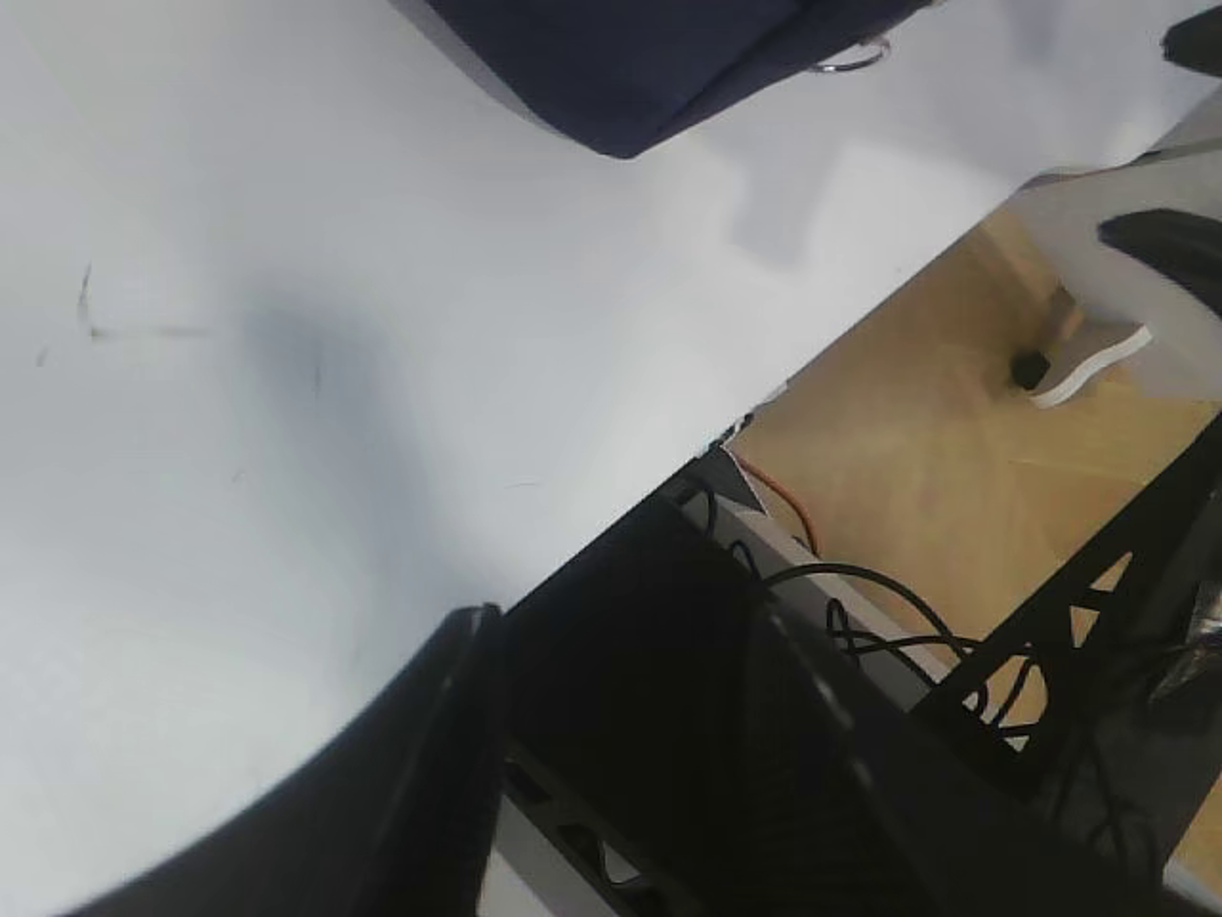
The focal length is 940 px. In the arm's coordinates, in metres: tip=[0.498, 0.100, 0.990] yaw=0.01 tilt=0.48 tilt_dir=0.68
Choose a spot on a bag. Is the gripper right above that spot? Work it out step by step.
Bag: pixel (613, 90)
Where the gripper would land: (384, 479)
Error right in the image ≈ 0.072 m
Error up in the image ≈ 0.128 m
Image right, in the arm's axes = (cos(yaw), sin(yaw)) = (cos(0.01), sin(0.01)) = (1.000, 0.010)
Image up, in the arm's axes = (-sin(yaw), cos(yaw)) = (-0.010, 1.000)
Move = error right · image right + error up · image up = 0.072 · (1.000, 0.010) + 0.128 · (-0.010, 1.000) = (0.071, 0.129) m
New position = tip + move = (0.498, 0.100) + (0.071, 0.129) = (0.569, 0.229) m
Length of the move = √(0.071² + 0.129²) = 0.147 m
Lined up (within 0.02 m)? 0.147 ≥ 0.02, so no
